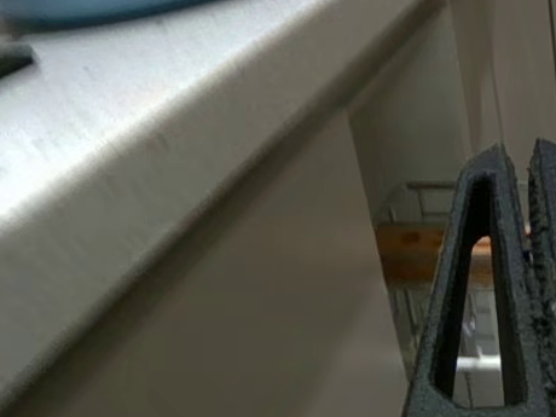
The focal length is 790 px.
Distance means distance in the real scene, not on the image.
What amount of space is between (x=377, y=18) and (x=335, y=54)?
6.0 cm

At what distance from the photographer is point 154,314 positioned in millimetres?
324

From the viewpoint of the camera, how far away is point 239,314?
0.380 m

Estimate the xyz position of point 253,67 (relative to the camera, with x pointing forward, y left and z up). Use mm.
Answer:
(337, 9, 59)

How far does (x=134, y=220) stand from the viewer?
28.1cm

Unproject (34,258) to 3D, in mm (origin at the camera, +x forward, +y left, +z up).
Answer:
(245, 68, -14)

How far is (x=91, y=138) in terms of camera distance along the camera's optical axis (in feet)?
0.908

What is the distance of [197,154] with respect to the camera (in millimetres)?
308

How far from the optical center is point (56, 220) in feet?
0.824

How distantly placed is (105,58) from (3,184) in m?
0.125

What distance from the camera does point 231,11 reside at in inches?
15.99

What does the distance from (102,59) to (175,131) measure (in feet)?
0.300

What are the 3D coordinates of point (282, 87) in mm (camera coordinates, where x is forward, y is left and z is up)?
(359, -3, 54)

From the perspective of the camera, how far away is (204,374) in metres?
0.354

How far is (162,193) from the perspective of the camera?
29.2cm
